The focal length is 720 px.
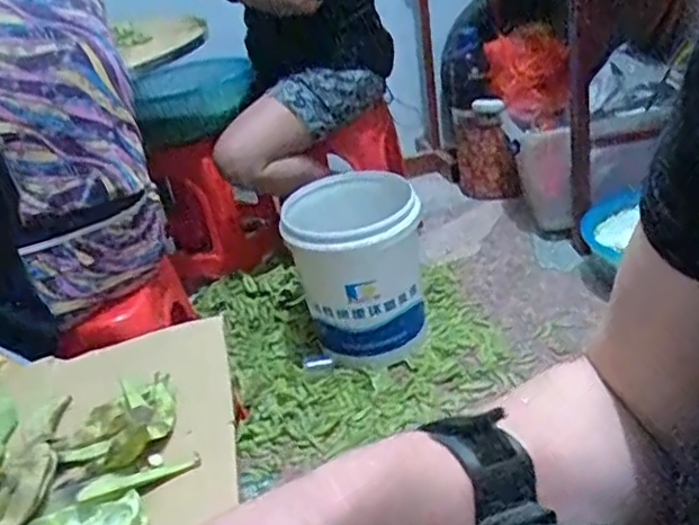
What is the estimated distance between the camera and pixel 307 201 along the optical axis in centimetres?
156.2

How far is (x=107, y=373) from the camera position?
47.1cm

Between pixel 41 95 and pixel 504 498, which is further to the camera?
pixel 41 95

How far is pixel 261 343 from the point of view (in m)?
1.683

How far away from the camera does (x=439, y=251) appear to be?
79.40 inches

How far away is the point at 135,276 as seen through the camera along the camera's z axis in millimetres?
1145

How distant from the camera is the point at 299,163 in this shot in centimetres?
177.4

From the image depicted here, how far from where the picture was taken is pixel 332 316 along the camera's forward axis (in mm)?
1538

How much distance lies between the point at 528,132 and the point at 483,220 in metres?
0.321

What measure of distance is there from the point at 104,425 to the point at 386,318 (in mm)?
1153

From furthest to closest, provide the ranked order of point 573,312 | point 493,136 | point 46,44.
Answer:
point 493,136 → point 573,312 → point 46,44

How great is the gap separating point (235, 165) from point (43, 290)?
31.03 inches

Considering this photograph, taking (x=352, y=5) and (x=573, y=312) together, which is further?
(x=352, y=5)

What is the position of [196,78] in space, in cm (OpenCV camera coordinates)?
(-36.1, -43.4, 170.3)

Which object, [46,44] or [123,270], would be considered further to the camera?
[123,270]

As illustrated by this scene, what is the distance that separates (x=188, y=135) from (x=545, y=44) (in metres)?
1.215

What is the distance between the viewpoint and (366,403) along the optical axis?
1.478 m

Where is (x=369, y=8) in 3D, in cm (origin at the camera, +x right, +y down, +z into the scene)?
(5.3, -66.6, 189.4)

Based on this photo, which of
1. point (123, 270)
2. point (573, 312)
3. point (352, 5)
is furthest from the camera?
point (352, 5)

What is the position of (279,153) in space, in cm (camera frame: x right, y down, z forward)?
(-16.7, -26.0, 173.2)

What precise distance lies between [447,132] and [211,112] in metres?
0.857

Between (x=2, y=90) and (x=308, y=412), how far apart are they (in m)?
0.844

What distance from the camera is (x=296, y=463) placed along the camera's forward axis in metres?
1.396
